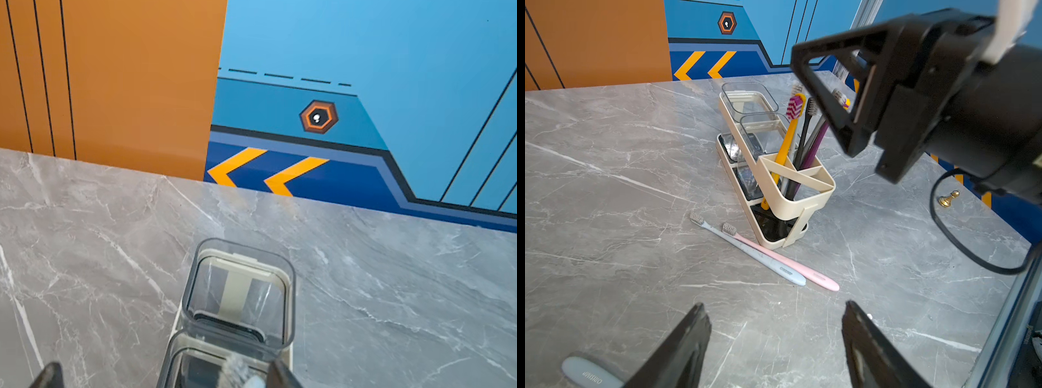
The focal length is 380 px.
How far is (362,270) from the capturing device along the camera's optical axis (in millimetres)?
483

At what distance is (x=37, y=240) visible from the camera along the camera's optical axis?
0.394m

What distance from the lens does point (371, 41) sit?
459 millimetres

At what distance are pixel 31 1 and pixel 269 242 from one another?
406 millimetres

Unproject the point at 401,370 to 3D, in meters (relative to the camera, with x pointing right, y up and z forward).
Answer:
(0.124, -0.150, 0.400)

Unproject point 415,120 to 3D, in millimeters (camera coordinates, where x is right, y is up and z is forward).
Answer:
(184, 87, 520)

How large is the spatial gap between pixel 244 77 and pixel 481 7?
0.809ft

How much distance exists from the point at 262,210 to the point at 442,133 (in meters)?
0.237

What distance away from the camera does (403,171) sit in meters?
0.564

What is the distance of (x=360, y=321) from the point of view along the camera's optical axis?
430 millimetres

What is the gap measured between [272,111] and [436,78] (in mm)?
184

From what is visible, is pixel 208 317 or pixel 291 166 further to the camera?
pixel 291 166

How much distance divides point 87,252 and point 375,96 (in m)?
0.385

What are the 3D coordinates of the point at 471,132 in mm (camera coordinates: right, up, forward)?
(248, 73, 535)

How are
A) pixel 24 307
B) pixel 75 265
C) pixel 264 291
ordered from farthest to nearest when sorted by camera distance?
pixel 75 265, pixel 24 307, pixel 264 291

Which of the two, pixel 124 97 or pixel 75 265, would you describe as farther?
pixel 124 97

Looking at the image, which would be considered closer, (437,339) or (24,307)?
(24,307)

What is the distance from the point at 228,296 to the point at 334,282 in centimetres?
19.8

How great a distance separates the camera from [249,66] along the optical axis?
466 millimetres

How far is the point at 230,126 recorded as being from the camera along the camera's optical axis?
514 mm

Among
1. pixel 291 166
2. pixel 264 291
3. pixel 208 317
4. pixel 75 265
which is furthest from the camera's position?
pixel 291 166

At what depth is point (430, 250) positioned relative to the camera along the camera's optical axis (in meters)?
0.537

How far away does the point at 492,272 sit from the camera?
0.529 m
